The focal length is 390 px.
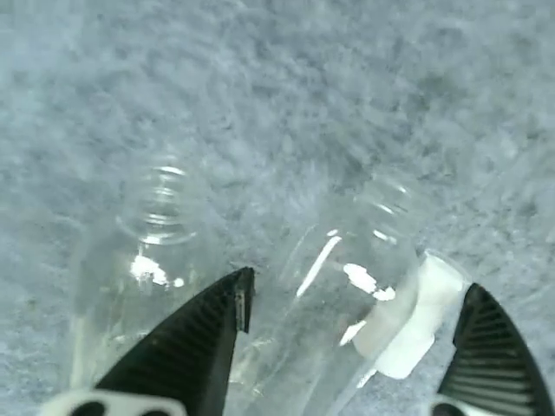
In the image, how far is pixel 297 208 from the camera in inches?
4.95

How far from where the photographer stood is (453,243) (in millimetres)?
129

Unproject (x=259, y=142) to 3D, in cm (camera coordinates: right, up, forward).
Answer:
(-0.8, 2.0, 11.7)

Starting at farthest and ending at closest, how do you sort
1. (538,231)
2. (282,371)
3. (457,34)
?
(282,371)
(538,231)
(457,34)

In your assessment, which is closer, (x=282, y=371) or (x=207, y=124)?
(x=207, y=124)

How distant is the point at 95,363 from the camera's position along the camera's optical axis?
156 millimetres

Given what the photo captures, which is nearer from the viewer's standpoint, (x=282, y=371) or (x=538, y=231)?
(x=538, y=231)

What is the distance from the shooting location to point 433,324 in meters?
0.137

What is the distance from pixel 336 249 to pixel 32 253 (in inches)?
4.11

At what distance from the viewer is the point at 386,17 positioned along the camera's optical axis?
10.3 cm

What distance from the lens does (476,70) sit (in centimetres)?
10.7

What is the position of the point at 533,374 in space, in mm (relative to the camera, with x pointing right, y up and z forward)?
(52, -35, 83)

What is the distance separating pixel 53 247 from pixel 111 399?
0.083m

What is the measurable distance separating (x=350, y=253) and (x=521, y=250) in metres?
0.056

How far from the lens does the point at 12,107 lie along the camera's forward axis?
115mm

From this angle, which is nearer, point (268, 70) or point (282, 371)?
point (268, 70)

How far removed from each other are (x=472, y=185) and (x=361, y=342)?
6.9 centimetres

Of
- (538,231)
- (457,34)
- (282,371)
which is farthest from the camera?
(282,371)

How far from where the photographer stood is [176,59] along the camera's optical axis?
108 millimetres

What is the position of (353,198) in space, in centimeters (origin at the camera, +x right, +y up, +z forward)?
(2.1, 0.3, 12.4)

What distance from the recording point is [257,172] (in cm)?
12.1

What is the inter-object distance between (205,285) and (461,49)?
0.109 meters

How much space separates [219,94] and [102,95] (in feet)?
0.111
